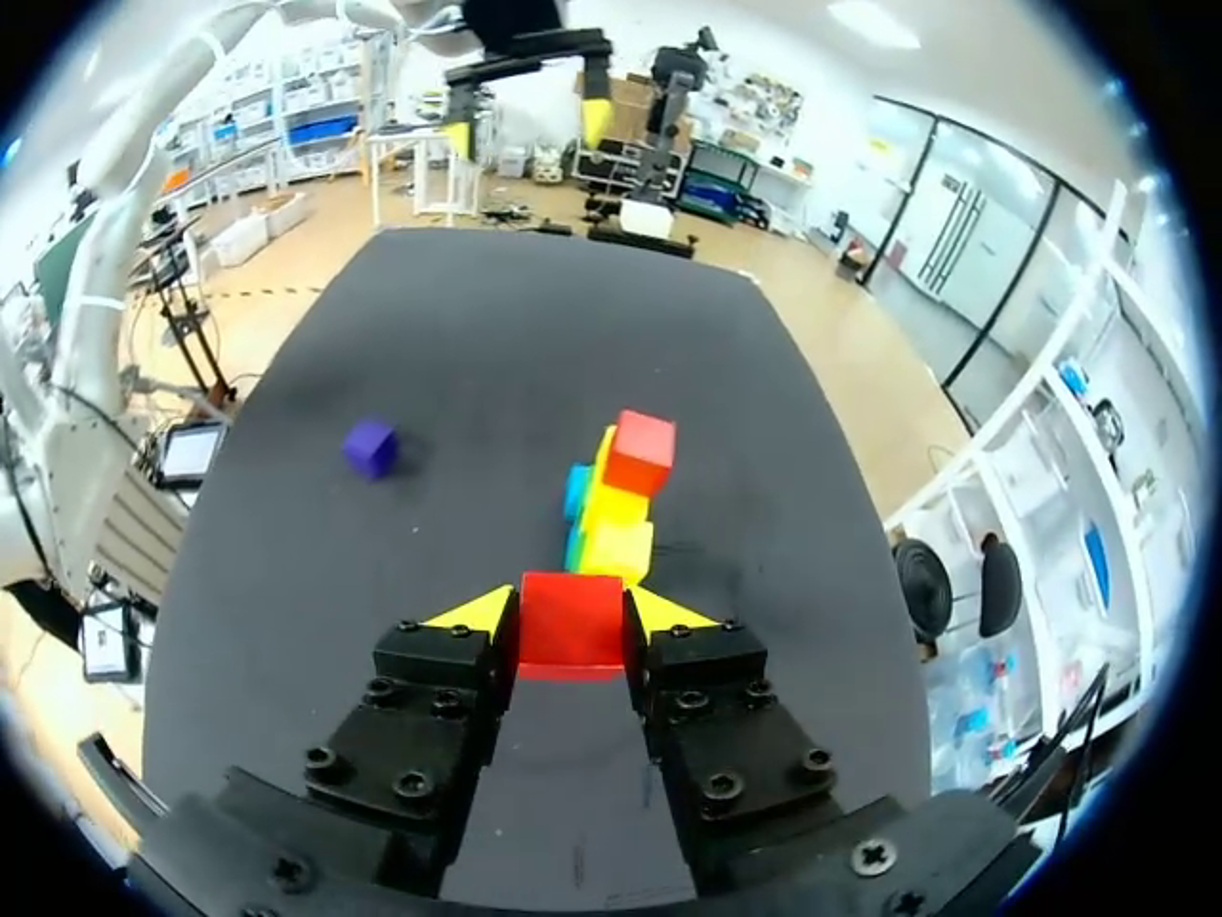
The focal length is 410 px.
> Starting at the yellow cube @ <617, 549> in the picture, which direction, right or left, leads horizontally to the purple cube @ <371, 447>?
left
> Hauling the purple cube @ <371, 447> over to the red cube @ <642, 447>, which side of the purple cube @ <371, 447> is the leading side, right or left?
right
